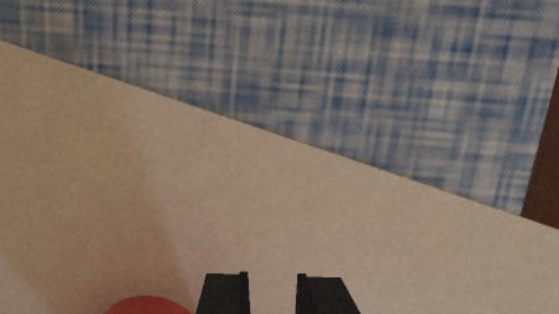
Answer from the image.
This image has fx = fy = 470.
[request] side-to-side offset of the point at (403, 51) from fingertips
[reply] 71 millimeters to the right
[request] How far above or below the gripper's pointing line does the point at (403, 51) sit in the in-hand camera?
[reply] 33 millimeters up
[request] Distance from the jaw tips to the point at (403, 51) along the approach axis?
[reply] 129 millimeters
